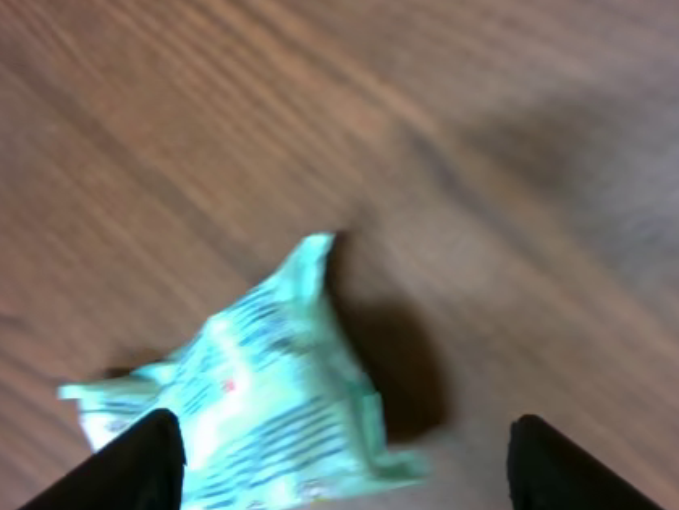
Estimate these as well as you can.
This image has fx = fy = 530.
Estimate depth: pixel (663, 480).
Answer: About 147 mm.
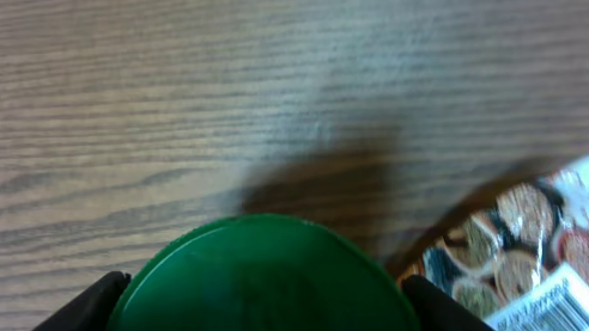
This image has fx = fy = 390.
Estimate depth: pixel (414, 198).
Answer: About 151 mm.
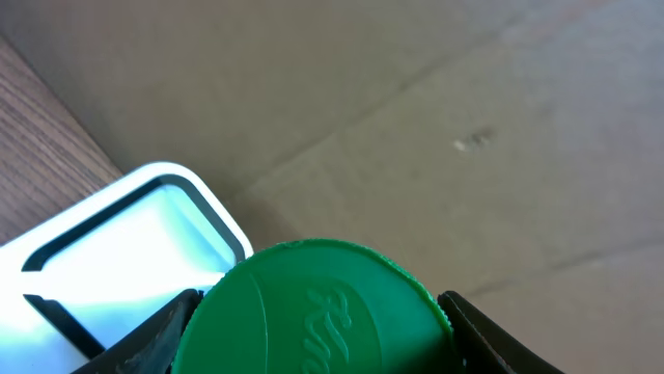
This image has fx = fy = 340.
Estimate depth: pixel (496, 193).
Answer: About 194 mm.
